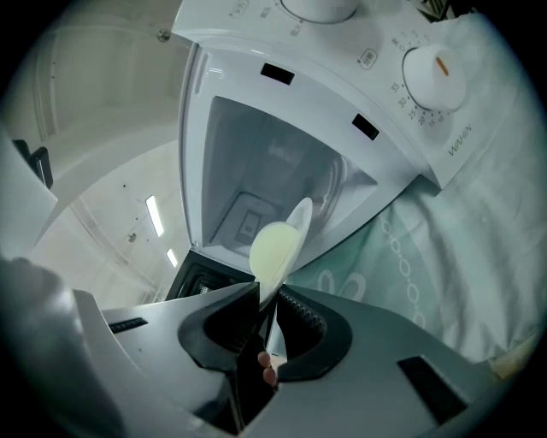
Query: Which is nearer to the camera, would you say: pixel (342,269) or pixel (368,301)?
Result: Pixel (368,301).
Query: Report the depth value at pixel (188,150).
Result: 11.9 centimetres.
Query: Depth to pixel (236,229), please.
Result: 37.7 centimetres.
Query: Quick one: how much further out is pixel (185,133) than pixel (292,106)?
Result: 2.4 centimetres.
